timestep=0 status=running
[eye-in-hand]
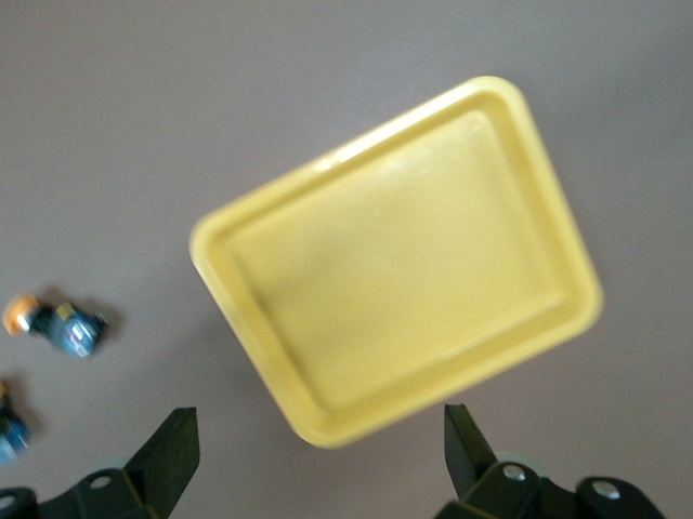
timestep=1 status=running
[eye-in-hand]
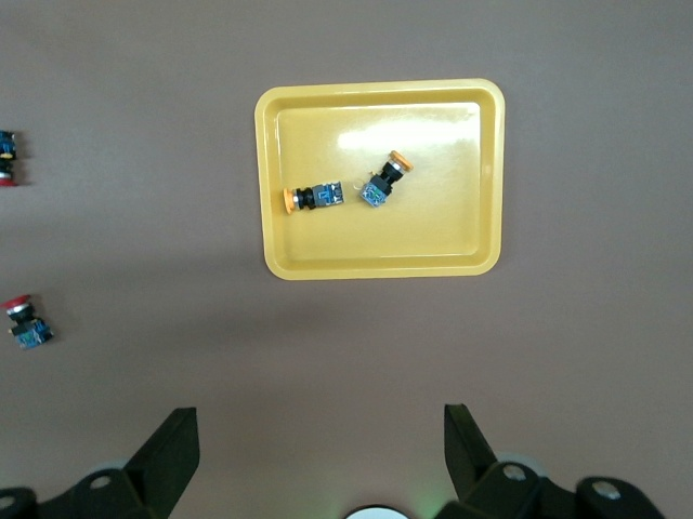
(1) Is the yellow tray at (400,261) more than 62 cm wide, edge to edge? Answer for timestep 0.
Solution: nope
